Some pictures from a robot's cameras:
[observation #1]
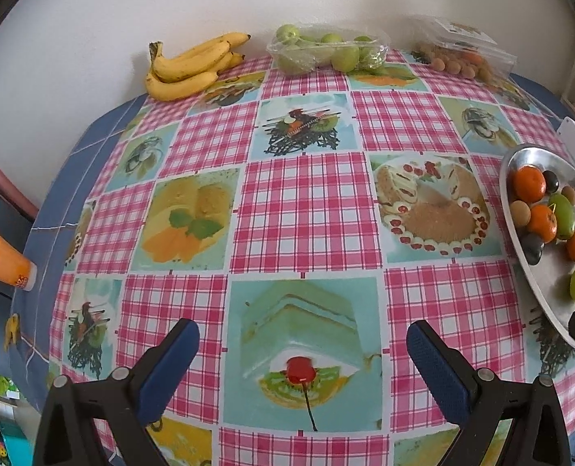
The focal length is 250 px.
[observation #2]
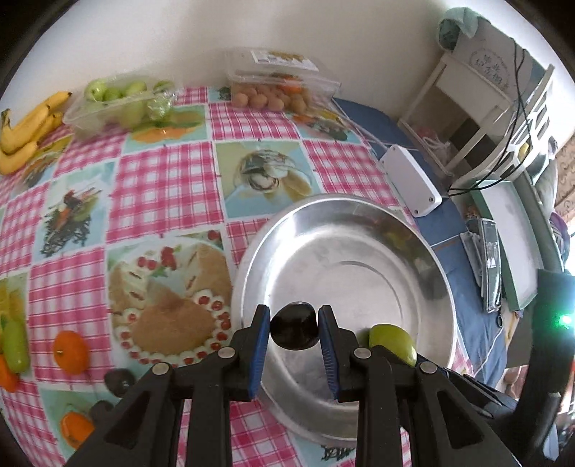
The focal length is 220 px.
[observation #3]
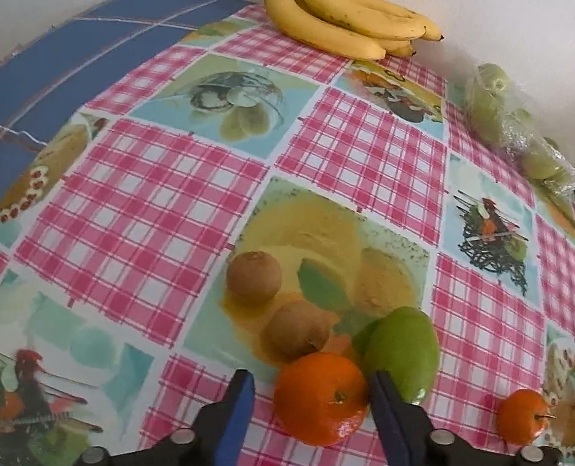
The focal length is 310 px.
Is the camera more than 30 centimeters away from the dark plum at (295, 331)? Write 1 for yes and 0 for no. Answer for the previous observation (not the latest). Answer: 0
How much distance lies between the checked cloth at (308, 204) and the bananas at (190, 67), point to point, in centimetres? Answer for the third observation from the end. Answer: 35.4 centimeters
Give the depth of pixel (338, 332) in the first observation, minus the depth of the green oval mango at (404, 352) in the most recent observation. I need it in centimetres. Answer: 4.0 centimeters
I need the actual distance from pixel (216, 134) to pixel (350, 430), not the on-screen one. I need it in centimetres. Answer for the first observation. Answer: 33.8 centimeters
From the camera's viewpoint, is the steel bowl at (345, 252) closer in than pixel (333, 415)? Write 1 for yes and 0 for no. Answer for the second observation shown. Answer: 0
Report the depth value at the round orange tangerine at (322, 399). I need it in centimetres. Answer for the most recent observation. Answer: 10.1 centimeters
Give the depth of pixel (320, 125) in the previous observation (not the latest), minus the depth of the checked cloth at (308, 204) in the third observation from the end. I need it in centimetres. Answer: 9.9 centimeters
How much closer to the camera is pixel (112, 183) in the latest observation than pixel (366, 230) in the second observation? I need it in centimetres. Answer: 6.2 centimeters
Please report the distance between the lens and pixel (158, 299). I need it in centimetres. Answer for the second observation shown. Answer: 15.2 centimeters
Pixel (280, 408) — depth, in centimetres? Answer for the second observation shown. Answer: 11.6 centimeters
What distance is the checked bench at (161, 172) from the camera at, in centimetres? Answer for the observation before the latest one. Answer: 20.0 centimeters
